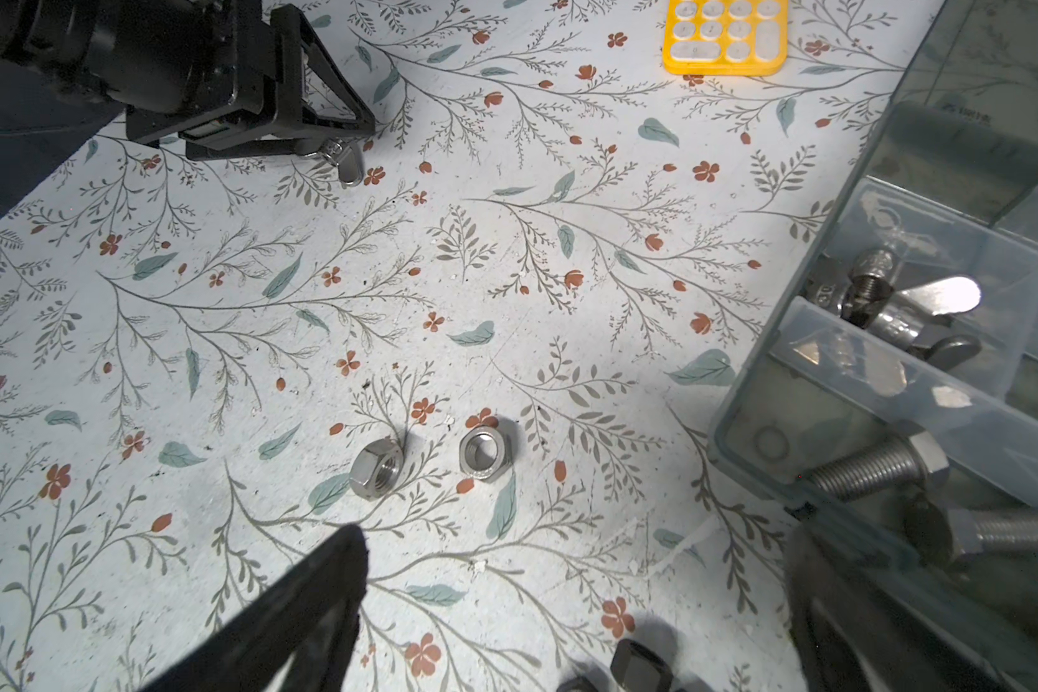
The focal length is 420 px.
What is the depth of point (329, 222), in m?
0.297
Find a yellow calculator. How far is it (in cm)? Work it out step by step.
Location: (728, 5)
Opposite edges: (669, 10), (787, 10)
Span in the image = 787 - 669 = 118 px
Real span ≈ 8.5 cm
Distance from the camera = focal length · real span / span in the image = 420 · 8.5 / 118 = 30.3 cm
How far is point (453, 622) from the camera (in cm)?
19.0
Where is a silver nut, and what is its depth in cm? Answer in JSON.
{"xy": [375, 469], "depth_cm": 20.1}
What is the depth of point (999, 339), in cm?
16.4
